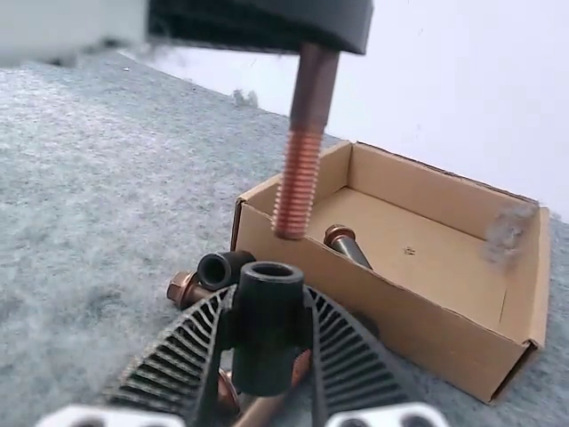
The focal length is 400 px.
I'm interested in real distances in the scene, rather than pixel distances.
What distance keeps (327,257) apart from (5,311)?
14.5cm

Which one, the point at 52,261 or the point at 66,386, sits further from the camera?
the point at 52,261

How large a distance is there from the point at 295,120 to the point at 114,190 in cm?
21.9

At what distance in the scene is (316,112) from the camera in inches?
3.74

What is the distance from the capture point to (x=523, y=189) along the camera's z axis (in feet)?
1.261

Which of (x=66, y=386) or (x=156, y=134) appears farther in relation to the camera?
(x=156, y=134)

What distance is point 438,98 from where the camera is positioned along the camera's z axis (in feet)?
1.304

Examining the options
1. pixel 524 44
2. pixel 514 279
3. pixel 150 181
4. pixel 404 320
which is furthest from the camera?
pixel 524 44

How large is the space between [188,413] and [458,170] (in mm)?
392

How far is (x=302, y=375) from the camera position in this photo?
169 mm

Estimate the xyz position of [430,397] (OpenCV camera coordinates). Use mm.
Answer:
(61, 81, 179)

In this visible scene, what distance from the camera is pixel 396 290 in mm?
182

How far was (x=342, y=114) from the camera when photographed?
1.493 feet

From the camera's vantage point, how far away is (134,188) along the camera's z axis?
0.286m

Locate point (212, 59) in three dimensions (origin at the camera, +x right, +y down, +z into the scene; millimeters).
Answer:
(-105, -202, 526)

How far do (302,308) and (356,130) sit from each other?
36.5 cm

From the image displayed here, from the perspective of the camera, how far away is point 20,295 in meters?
0.184

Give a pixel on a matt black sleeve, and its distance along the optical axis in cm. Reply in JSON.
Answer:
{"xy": [268, 334], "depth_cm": 11.4}
